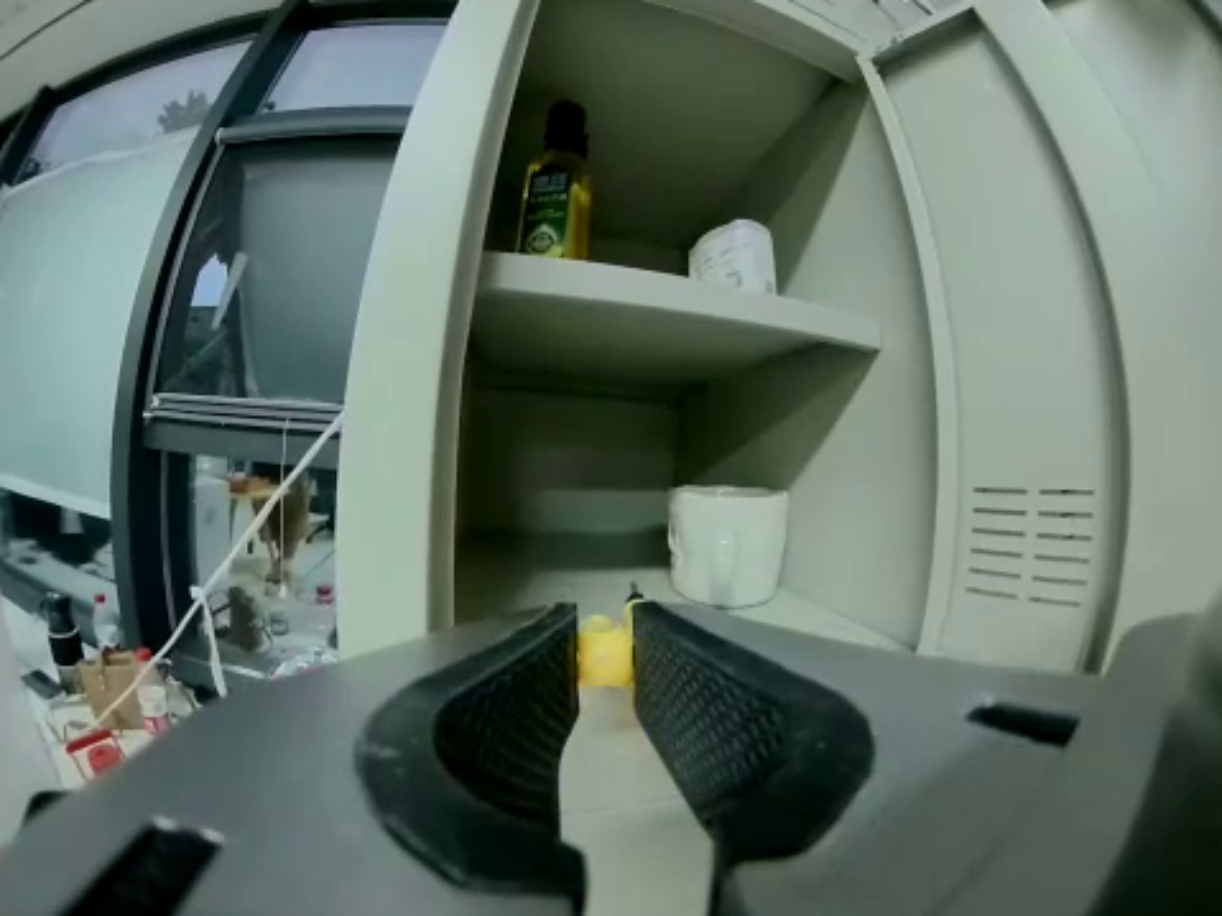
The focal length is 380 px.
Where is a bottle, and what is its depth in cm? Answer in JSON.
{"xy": [557, 190], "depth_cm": 27.1}
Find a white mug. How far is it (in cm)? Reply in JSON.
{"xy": [730, 544], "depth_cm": 27.3}
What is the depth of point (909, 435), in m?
0.207
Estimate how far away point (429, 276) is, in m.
0.119
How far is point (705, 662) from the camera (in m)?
0.075
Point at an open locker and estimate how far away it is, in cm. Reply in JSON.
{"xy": [644, 320], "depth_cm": 22.5}
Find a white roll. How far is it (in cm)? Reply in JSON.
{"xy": [736, 253], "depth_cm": 26.7}
